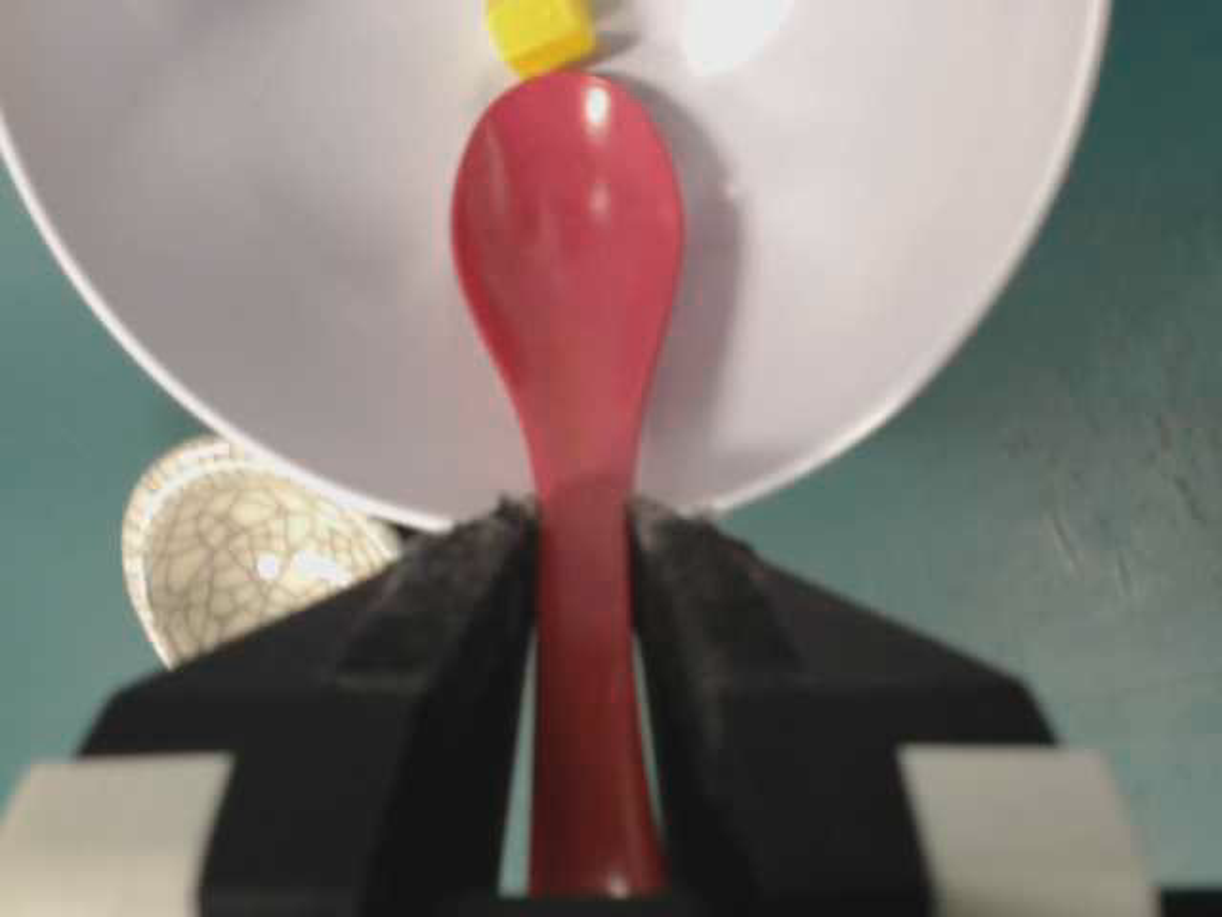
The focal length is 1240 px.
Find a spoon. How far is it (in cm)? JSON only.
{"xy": [569, 251], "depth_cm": 18.1}
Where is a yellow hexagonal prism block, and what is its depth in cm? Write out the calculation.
Position in the image: (539, 31)
Opposite edges: (491, 40), (596, 40)
Size in the image = 596 − 491 = 105 px
Real size ≈ 1.7 cm
Depth = focal length × real size / size in the image = 1240 × 1.7 / 105 = 20.1 cm
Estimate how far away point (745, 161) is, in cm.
20.4
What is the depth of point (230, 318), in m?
0.20
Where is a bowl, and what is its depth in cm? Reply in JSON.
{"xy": [898, 344], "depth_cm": 16.0}
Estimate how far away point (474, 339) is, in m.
0.21
